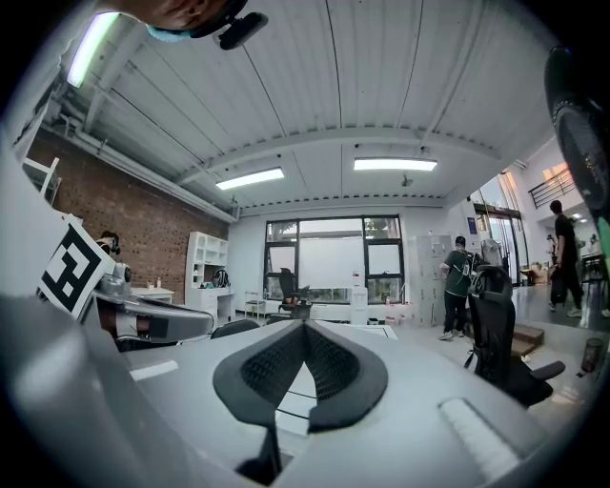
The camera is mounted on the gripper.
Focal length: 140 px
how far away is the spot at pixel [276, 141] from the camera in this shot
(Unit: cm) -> 165.5
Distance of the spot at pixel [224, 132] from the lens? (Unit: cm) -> 146.4
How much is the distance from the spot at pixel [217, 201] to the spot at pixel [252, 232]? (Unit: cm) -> 122.9
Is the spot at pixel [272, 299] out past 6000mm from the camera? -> no
